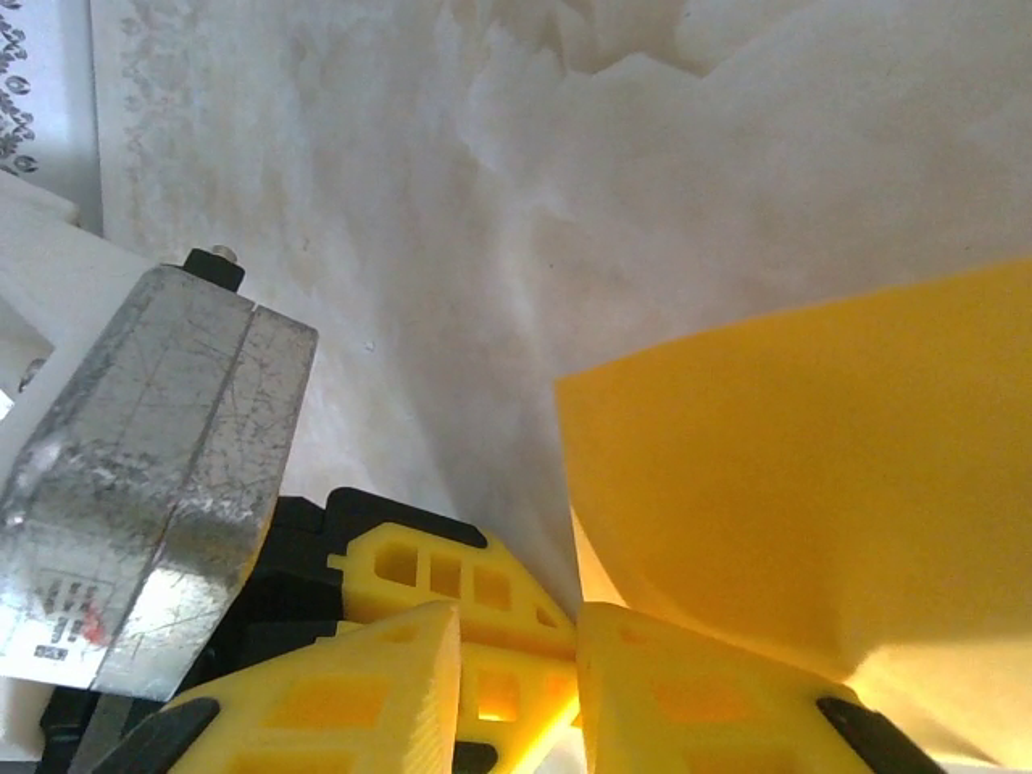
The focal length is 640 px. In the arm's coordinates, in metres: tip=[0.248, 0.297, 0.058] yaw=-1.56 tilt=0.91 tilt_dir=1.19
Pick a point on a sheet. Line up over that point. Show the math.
Sheet: pixel (807, 482)
Spot straight below the gripper: (701, 552)
Gap right in the image ~ 0.019 m
Gap up in the image ~ 0.018 m
Image right, in the arm's axes = (cos(yaw), sin(yaw)) = (cos(-1.56), sin(-1.56)) = (0.011, -1.000)
Image up, in the arm's axes = (-sin(yaw), cos(yaw)) = (1.000, 0.011)
Move = gap right * image right + gap up * image up = 0.019 * (0.011, -1.000) + 0.018 * (1.000, 0.011) = (0.018, -0.019) m
Goal = tip + move = (0.248, 0.297) + (0.018, -0.019) = (0.266, 0.278) m
Length of the move = sqrt(0.018**2 + (-0.019)**2) = 0.026 m
Lined up already (within 0.02 m)? 0.026 >= 0.02, so no
